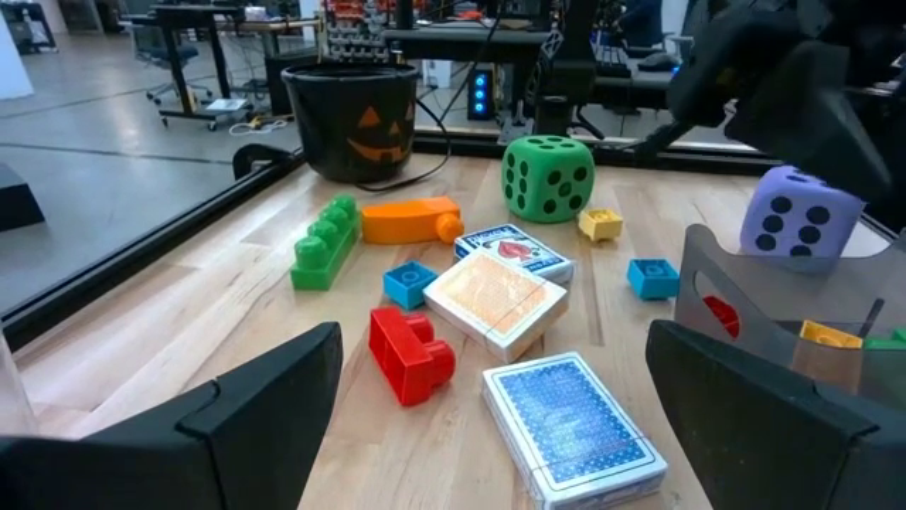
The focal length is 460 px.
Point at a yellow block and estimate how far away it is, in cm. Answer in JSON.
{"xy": [602, 223], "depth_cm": 47.5}
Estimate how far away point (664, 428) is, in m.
0.272
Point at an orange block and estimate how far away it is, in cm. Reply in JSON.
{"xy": [412, 218], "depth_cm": 46.3}
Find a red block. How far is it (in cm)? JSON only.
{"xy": [412, 356], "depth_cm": 28.2}
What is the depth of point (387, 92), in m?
0.560
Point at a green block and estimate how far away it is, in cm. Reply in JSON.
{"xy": [323, 245], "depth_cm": 39.2}
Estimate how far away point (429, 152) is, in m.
0.744
